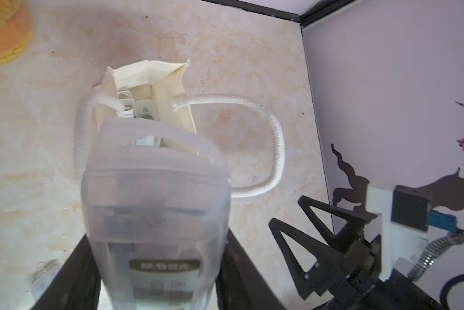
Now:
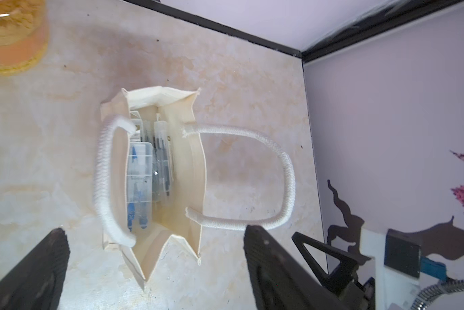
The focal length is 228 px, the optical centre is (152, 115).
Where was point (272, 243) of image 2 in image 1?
on the gripper
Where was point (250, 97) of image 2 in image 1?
[246, 67]
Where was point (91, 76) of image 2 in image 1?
[81, 60]
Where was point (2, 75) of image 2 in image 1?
out of view
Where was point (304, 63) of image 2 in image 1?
[303, 27]
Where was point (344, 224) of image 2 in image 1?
[349, 186]
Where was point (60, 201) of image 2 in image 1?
[61, 186]
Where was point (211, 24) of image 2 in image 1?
out of view
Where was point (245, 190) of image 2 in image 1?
[246, 160]
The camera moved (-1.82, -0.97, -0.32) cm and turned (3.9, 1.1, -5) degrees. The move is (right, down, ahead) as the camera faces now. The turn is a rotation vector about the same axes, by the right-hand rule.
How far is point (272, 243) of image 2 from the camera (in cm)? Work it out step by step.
In image 1: it moves with the camera, so can't triangulate
Depth: about 8.4 cm
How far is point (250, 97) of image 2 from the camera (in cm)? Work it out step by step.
In image 1: (246, 67)
Lens distortion: small
Corrected for the turn = (246, 67) rotated by (-3.9, -1.1, 5) degrees = (243, 91)
Shift in x = 243 - 250 = -7 px, too small to triangulate
Depth: about 59.3 cm
